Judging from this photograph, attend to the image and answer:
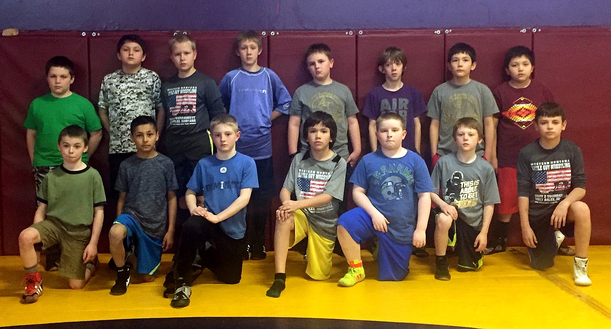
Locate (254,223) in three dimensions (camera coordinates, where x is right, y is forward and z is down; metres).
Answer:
(-0.39, 4.09, 0.45)

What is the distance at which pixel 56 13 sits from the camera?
4.25 metres

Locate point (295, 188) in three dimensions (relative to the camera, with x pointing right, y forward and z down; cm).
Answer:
(-7, 362, 16)

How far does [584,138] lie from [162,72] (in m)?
3.36

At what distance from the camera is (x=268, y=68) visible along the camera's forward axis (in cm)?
414

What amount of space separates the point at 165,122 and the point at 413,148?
1.88 metres

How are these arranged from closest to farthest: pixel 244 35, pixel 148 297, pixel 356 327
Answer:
pixel 356 327, pixel 148 297, pixel 244 35

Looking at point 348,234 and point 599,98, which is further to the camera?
point 599,98

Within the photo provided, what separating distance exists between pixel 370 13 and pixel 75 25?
2359 mm

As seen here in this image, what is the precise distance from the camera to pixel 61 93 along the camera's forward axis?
3936mm

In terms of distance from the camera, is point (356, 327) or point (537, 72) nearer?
point (356, 327)

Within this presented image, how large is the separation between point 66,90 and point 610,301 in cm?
387

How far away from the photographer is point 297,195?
361 cm

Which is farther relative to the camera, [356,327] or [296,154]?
[296,154]

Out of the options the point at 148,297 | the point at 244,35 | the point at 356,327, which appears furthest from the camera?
the point at 244,35

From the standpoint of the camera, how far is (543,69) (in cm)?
422

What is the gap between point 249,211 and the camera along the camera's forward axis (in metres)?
4.10

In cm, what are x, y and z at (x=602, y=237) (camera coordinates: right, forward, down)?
(240, 433, 59)

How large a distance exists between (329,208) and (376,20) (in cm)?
169

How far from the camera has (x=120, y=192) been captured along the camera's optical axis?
364 cm

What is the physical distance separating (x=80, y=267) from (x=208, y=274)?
0.82 meters

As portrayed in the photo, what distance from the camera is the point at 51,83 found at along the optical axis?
389 centimetres

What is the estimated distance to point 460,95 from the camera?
4.04 m
